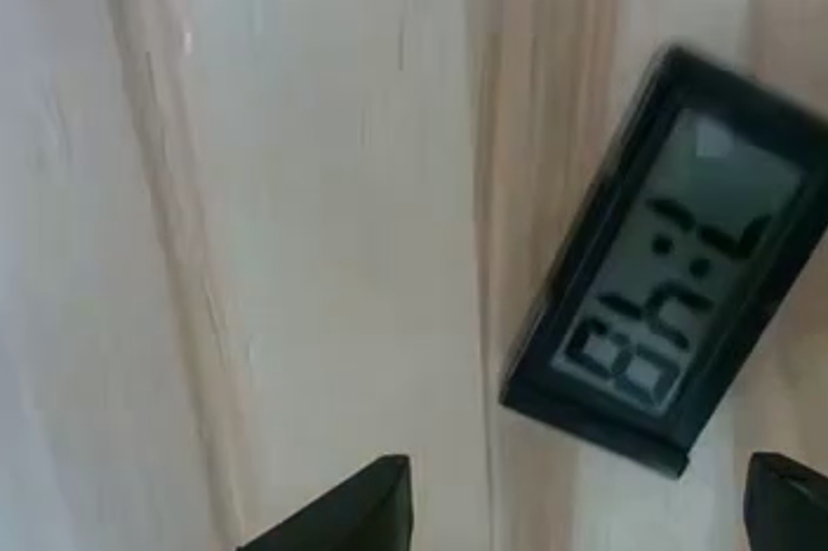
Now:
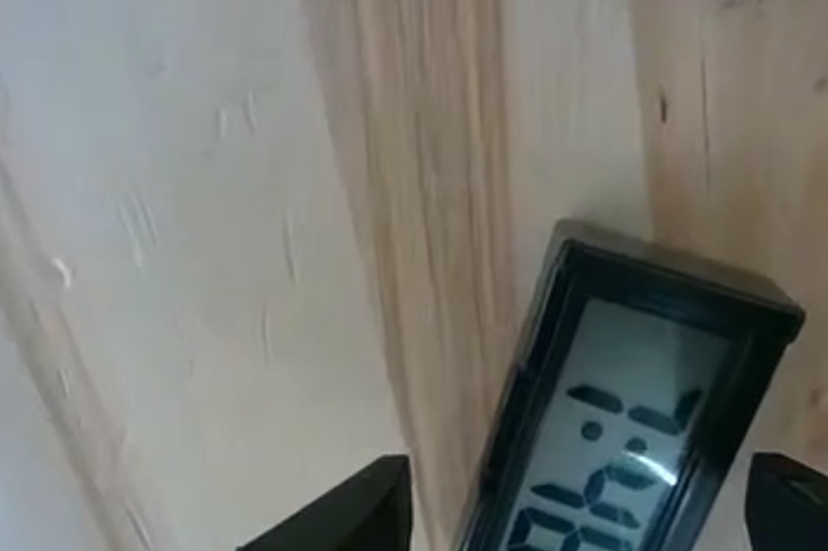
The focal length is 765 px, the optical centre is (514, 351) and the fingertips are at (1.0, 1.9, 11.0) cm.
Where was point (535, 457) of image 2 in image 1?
[605, 266]
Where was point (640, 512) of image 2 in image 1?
[693, 335]
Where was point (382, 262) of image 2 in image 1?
[486, 75]
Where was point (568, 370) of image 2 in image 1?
[650, 182]
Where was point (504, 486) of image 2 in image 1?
[571, 290]
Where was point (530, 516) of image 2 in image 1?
[590, 324]
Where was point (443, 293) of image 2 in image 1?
[539, 106]
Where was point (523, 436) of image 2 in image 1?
[598, 244]
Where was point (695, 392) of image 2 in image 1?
[764, 218]
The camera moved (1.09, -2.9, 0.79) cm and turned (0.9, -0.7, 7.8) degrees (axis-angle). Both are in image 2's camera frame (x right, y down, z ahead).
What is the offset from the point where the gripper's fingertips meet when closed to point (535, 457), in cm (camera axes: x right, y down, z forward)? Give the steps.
In image 1: (605, 266)
Lens distortion: small
With the camera's turn undone = (605, 266) rotated by (-0.9, 0.7, -7.8) degrees = (603, 266)
Shift in y = 266 − 457 = -191 px
Pixels from centre = 266 − 351 = -85 px
Depth = (focal length × move down − pixels from centre × move ahead) / shift = (765 × (-2.9) − (-85) × 0.79) / (-191) = (-2218.5 − (-67.15)) / (-191) = -2151.35 / (-191) = 11.3 cm
Right of the camera = (x − centre x) × depth / focal length = (535 − 514) × 11.3 / 765 = 0.3 cm
Down from the camera = (y − centre y) × depth / focal length = (457 − 351) × 11.3 / 765 = 1.6 cm
Offset = (right, down, depth) − fingertips = (0.3, 1.6, 11.3) − (1.0, 1.9, 11.0) = (-0.7, -0.3, 0.3) cm
Between the fingers? yes
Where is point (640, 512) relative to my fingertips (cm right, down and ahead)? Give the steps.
In image 1: (693, 335)
Lens distortion: small
With the camera's turn undone = (693, 335) rotated by (-0.9, 0.7, -7.8) degrees = (700, 322)
Shift in y = 322 − 512 = -190 px
Pixels from centre = 322 − 351 = -29 px
Depth = (focal length × move down − pixels from centre × move ahead) / shift = (765 × (-2.9) − (-29) × 0.79) / (-190) = (-2218.5 − (-22.91)) / (-190) = -2195.59 / (-190) = 11.6 cm
Right of the camera = (x − centre x) × depth / focal length = (640 − 514) × 11.6 / 765 = 1.9 cm
Down from the camera = (y − centre y) × depth / focal length = (512 − 351) × 11.6 / 765 = 2.4 cm
Offset = (right, down, depth) − fingertips = (1.9, 2.4, 11.6) − (1.0, 1.9, 11.0) = (0.9, 0.5, 0.6) cm
Between the fingers? yes
